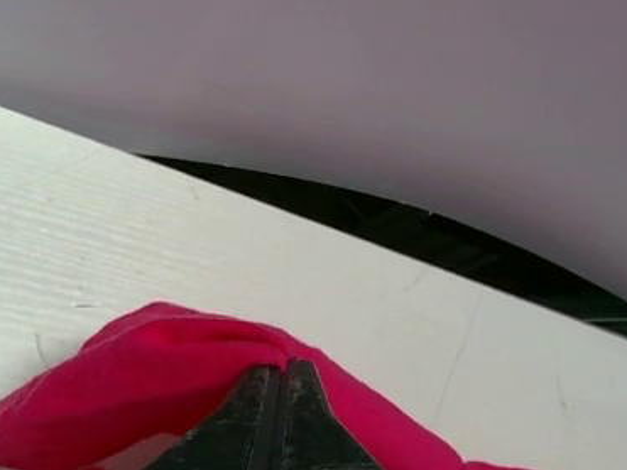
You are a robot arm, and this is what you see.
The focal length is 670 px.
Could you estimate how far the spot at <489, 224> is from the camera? 462 millimeters
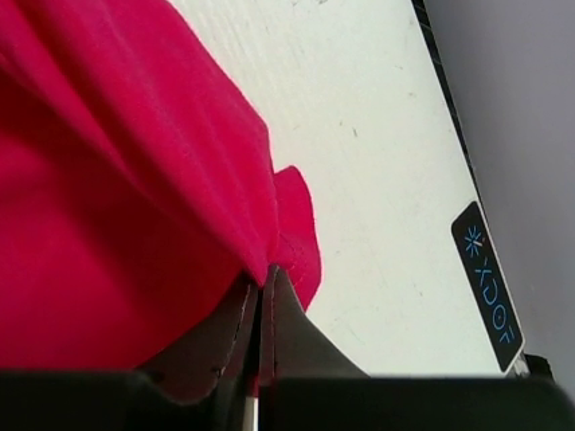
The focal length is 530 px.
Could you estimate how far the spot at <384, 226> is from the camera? 268 millimeters
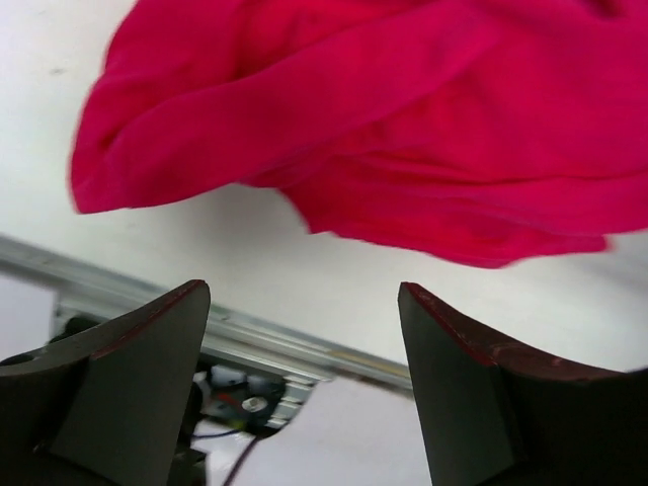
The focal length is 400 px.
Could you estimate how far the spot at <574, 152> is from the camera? 190 millimeters
